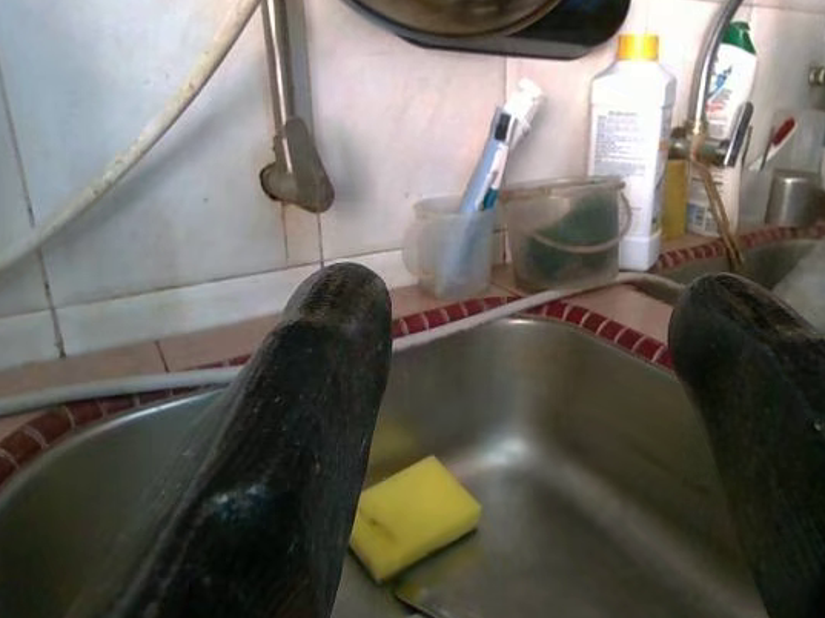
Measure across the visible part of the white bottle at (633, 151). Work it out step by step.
Actual size: about 7.3 cm
Opposite edges: (589, 147), (666, 155)
Size in the image = sqrt((666 - 589)^2 + (155 - 147)^2) = 77 px
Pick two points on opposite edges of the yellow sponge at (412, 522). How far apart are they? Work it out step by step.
Actual size: about 6.6 cm
Opposite edges: (388, 479), (430, 552)
Size in the image = sqrt((430 - 388)^2 + (552 - 479)^2) = 84 px
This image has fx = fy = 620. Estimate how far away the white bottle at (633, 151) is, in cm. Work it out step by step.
Depth = focal length * actual size / size in the image = 620 * 7.3 / 77 = 58.8 cm
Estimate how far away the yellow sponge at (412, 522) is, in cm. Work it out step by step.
Depth = focal length * actual size / size in the image = 620 * 6.6 / 84 = 48.7 cm
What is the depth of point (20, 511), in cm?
30.9
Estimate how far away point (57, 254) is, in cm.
40.6
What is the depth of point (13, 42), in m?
0.37
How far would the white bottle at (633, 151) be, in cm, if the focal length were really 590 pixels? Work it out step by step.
Depth = focal length * actual size / size in the image = 590 * 7.3 / 77 = 55.9 cm
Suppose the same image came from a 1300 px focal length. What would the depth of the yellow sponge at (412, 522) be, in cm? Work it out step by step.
Depth = focal length * actual size / size in the image = 1300 * 6.6 / 84 = 102.1 cm
